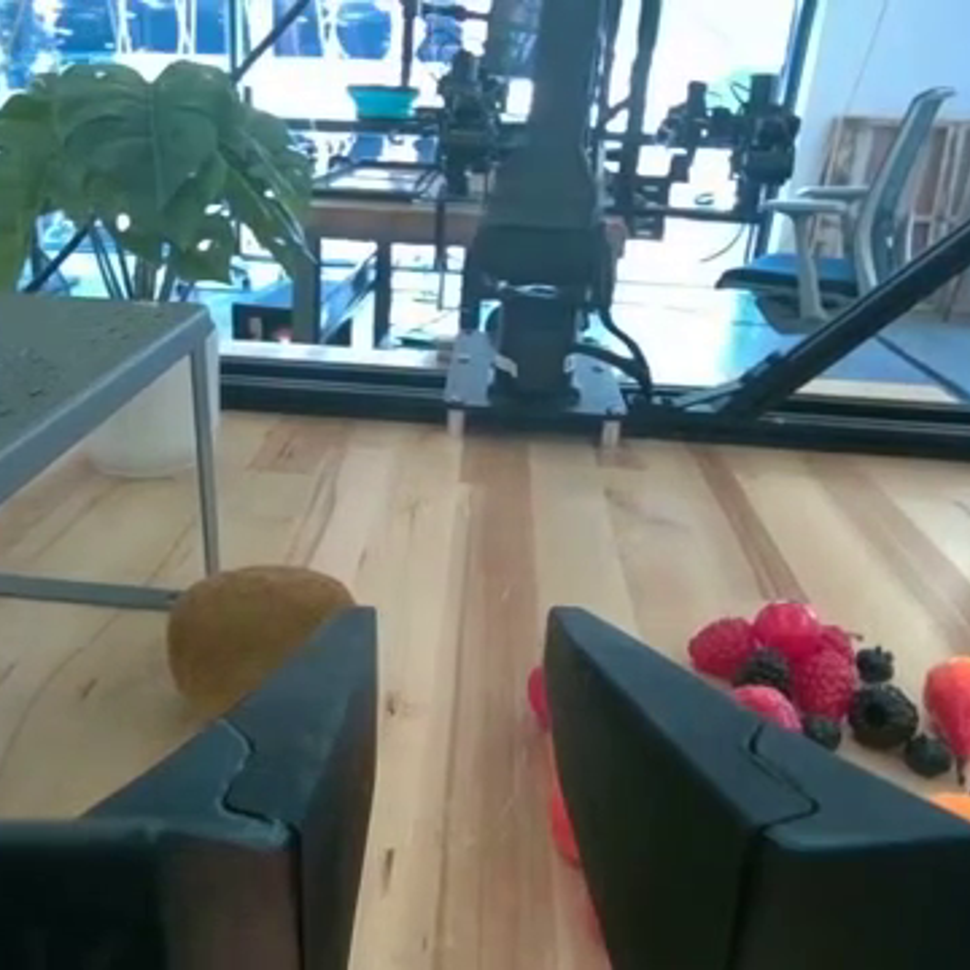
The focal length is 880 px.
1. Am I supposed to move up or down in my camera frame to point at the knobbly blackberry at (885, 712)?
Move down in the image.
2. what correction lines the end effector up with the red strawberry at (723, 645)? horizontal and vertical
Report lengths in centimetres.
It needs 12.4 centimetres to the right and 12.6 centimetres down.
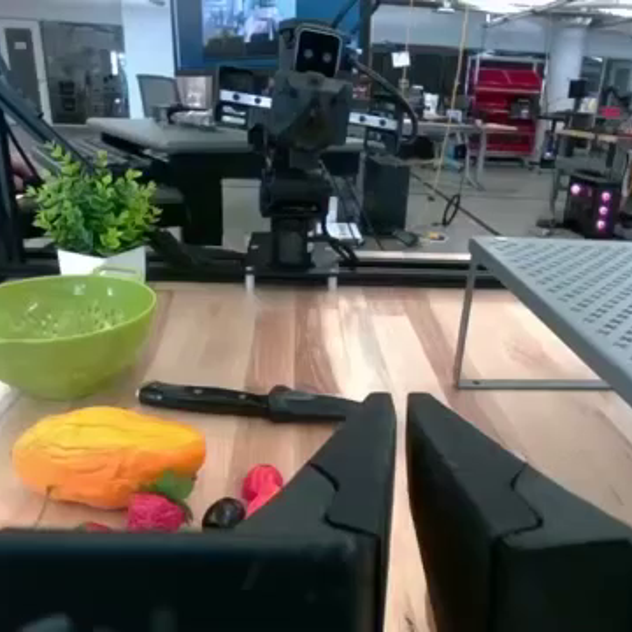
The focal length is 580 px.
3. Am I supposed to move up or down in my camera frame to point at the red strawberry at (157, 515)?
Move down in the image.
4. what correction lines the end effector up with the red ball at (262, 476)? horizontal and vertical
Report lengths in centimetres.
It needs 6.2 centimetres to the left and 15.5 centimetres down.
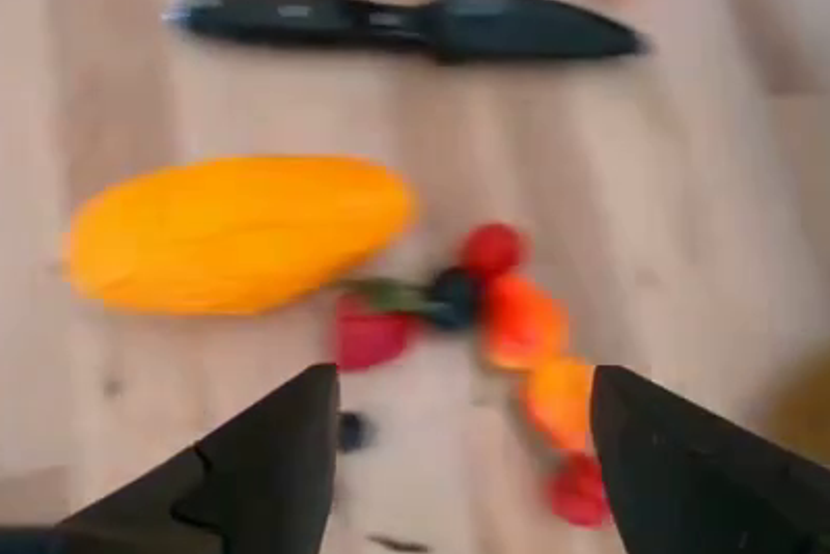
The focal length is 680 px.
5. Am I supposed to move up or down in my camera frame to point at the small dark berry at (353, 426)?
Move down in the image.
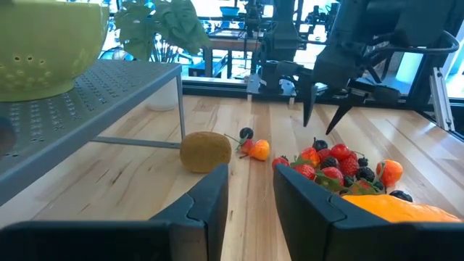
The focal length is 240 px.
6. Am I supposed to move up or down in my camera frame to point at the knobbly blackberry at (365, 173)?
Move down in the image.
